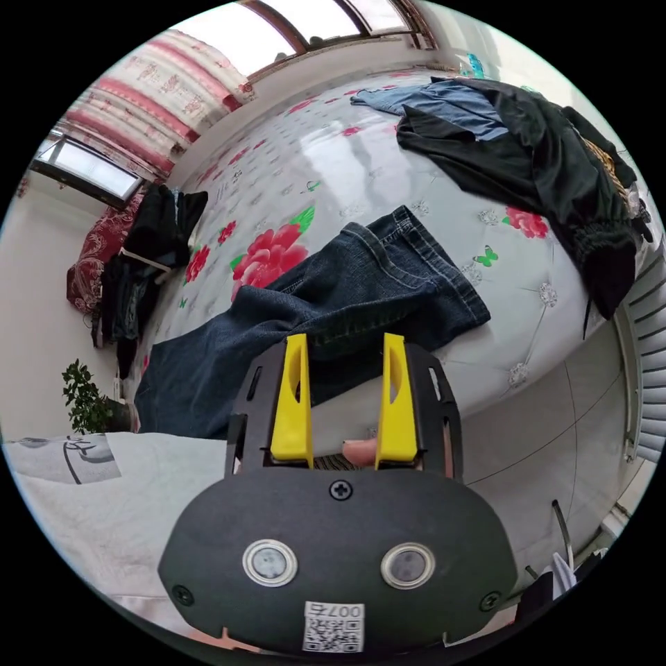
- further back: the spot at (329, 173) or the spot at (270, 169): The spot at (270, 169).
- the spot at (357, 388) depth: 0.23 m.
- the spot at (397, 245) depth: 0.24 m.
